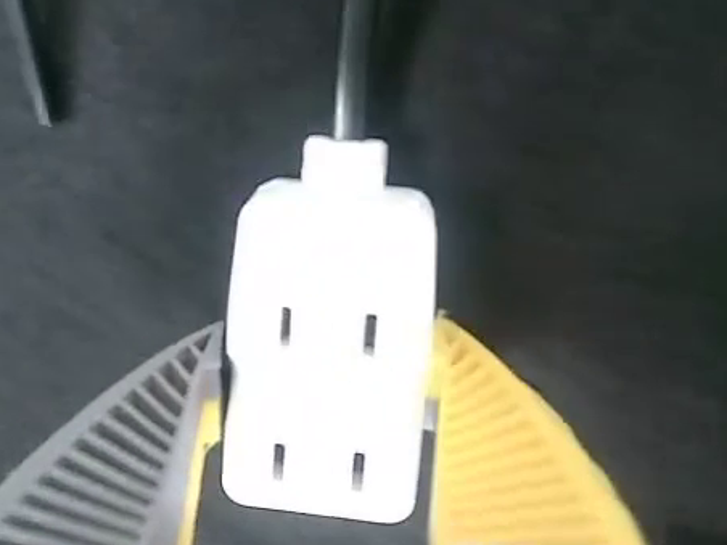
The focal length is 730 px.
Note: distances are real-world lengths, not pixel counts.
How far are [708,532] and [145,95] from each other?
0.381 feet

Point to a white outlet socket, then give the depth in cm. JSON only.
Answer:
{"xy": [330, 341], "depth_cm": 10.3}

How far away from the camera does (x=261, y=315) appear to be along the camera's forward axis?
0.10 meters

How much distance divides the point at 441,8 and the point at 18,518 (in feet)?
0.28

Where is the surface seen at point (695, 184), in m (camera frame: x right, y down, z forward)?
(0.047, -0.013, 0.110)

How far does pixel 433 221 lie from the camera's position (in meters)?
0.10

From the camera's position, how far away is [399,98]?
108 mm

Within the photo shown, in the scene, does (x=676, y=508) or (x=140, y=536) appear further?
(x=676, y=508)

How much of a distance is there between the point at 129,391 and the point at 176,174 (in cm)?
3.6

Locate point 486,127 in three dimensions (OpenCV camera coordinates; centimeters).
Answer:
(1.8, -2.1, 10.9)

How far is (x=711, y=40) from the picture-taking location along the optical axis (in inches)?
4.07

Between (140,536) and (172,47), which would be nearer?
(140,536)

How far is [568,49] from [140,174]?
0.07 metres

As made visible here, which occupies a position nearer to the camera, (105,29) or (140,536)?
(140,536)

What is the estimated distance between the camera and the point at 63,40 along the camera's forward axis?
0.356 feet

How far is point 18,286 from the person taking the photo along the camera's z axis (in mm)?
123

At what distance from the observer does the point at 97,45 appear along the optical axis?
10.8 centimetres

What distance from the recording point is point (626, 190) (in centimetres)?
11.1
